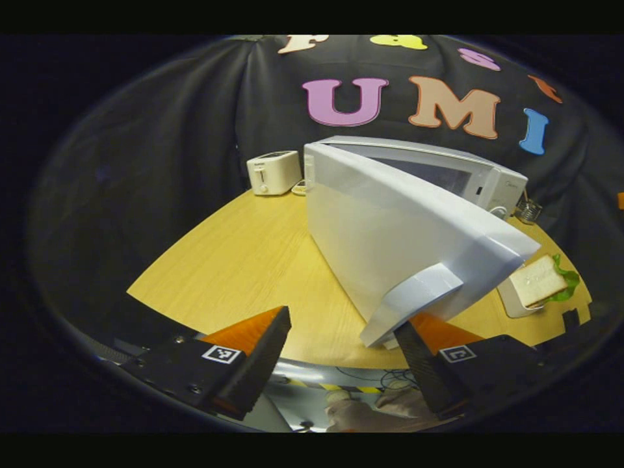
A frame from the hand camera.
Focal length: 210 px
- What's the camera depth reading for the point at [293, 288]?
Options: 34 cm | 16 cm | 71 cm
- 34 cm
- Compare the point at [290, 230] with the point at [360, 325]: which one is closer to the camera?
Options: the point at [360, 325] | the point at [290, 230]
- the point at [360, 325]
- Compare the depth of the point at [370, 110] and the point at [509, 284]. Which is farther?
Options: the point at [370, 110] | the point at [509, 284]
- the point at [370, 110]
